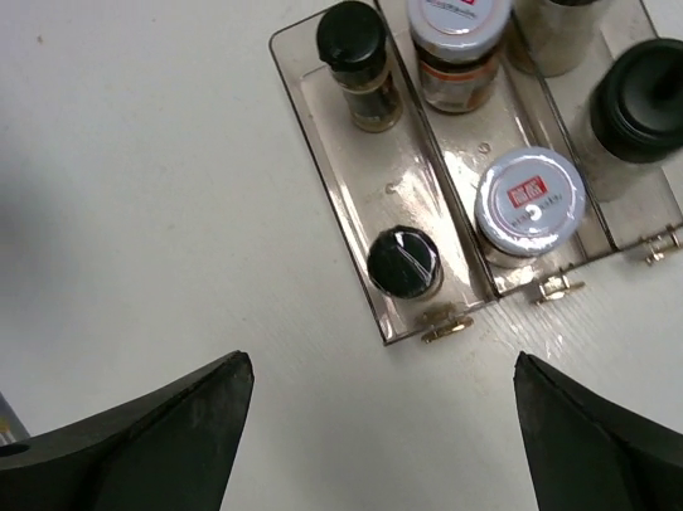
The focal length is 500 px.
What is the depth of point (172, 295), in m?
0.40
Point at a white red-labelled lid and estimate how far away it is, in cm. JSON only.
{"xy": [531, 195], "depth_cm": 27.9}
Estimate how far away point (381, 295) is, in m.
0.39
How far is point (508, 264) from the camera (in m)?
0.35
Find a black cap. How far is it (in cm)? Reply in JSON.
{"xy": [657, 100], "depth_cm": 26.0}
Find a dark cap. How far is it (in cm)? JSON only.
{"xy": [350, 34], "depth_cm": 27.8}
